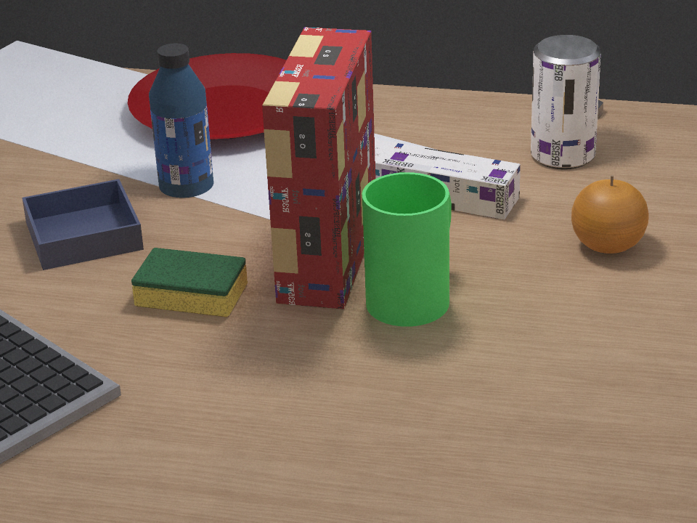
the tray at <82, 224> camera range = 1.6 m
the can at <565, 101> camera depth = 1.6 m
far object the spot at <78, 296> vs the spot at <553, 32> = the spot at <553, 32>
estimated 3D distance, the sponge at <189, 282> to the bottle at <180, 126> = 0.2 m
Distance (the tray at <82, 224>, the can at <565, 101>) = 0.5 m
viewer distance to the bottle at <180, 126> = 1.6 m
